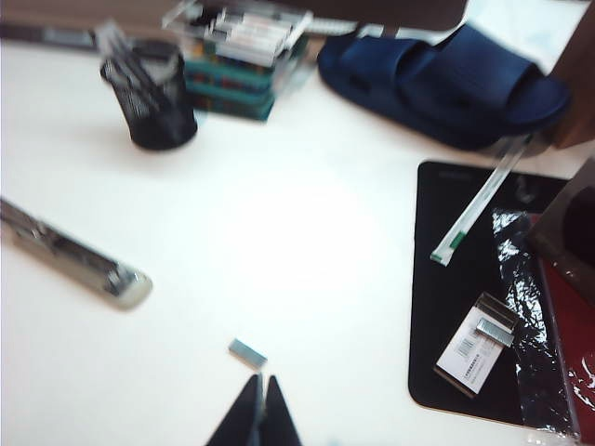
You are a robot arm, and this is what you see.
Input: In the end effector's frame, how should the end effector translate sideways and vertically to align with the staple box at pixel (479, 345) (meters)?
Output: right 0.155 meters; down 0.198 meters
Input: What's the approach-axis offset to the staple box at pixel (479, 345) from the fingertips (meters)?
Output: 0.195 meters
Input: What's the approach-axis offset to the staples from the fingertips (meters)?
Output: 0.192 meters
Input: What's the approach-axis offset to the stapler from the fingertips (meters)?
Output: 0.257 meters
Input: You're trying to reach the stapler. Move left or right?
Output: left
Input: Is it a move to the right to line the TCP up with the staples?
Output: no
